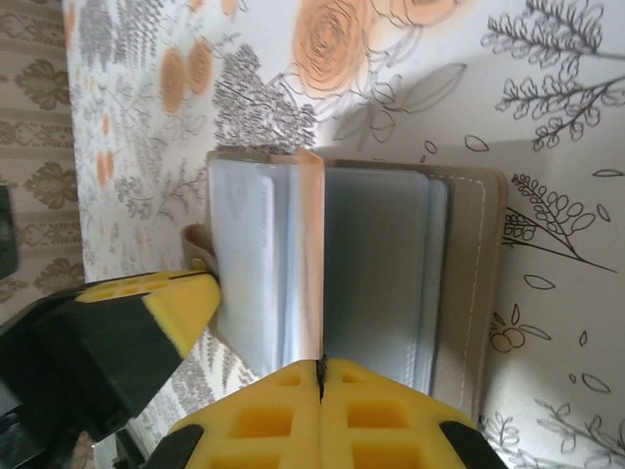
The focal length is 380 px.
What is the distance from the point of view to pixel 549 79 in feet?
0.272

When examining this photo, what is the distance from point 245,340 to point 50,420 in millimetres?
84

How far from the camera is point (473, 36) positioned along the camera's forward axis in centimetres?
9.5

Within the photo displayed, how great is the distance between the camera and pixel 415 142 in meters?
0.110

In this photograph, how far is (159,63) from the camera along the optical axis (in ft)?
0.826

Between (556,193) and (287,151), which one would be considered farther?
(287,151)

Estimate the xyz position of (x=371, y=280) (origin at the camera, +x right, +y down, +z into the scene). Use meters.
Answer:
(0.018, 0.015, 0.121)

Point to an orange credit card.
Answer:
[312, 253]

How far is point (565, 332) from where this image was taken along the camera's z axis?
85 millimetres

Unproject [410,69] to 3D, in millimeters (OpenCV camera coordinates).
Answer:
(27, -47, 109)

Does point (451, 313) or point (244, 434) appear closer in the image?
point (244, 434)

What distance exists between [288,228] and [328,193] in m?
0.021

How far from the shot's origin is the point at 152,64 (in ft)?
0.862

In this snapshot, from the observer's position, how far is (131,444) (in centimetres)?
40.2

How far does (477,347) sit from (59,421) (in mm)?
169

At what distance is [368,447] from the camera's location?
0.058 meters

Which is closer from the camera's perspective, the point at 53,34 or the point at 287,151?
the point at 287,151

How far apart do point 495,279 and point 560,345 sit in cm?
2.0
